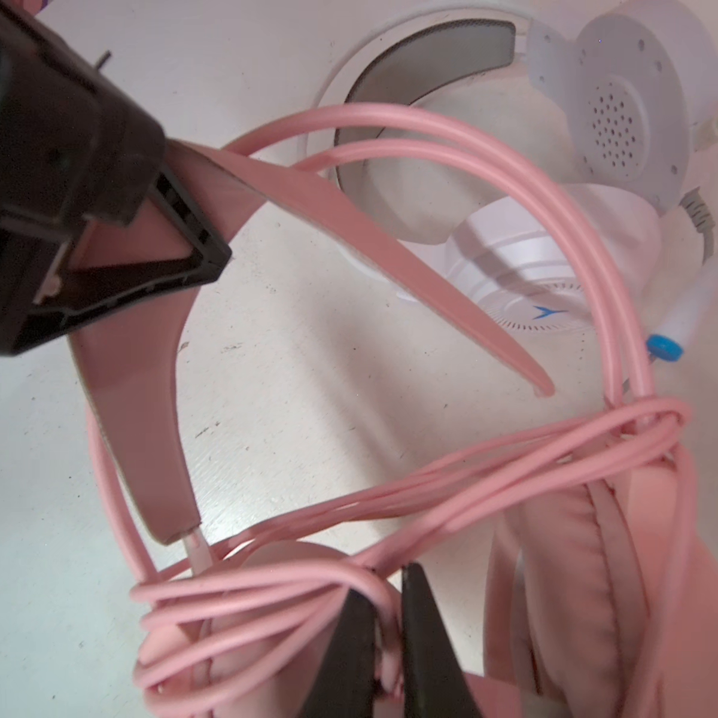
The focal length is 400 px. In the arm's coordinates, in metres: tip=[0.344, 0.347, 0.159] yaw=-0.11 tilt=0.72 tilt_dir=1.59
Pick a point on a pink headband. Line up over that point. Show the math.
Pink headband: pixel (137, 398)
Spot straight below the gripper: (385, 587)
Offset right in the picture ≈ -0.089 m
Offset up in the picture ≈ 0.048 m
Picture right, in the arm's axes = (cos(yaw), sin(yaw)) = (cos(-0.11), sin(-0.11)) = (0.994, -0.110)
Picture up, in the arm's axes = (-sin(yaw), cos(yaw)) = (0.110, 0.994)
Move = offset right × picture right + offset up × picture up = -0.089 × (0.994, -0.110) + 0.048 × (0.110, 0.994) = (-0.083, 0.058) m
Target = tip + move = (0.344, 0.347) + (-0.083, 0.058) = (0.261, 0.405) m
Distance to move = √((-0.083)² + 0.058²) = 0.101 m
Lined up before the move (within 0.02 m)? 0.101 ≥ 0.02, so no
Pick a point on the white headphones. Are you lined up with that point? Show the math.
White headphones: pixel (621, 112)
Spot straight below the gripper: (385, 587)
Offset right in the picture ≈ 0.111 m
Offset up in the picture ≈ 0.186 m
Picture right, in the arm's axes = (cos(yaw), sin(yaw)) = (cos(-0.11), sin(-0.11)) = (0.994, -0.110)
Picture up, in the arm's axes = (-sin(yaw), cos(yaw)) = (0.110, 0.994)
Move = offset right × picture right + offset up × picture up = 0.111 × (0.994, -0.110) + 0.186 × (0.110, 0.994) = (0.131, 0.173) m
Target = tip + move = (0.344, 0.347) + (0.131, 0.173) = (0.475, 0.520) m
Distance to move = √(0.131² + 0.173²) = 0.217 m
Lined up (within 0.02 m)? 0.217 ≥ 0.02, so no
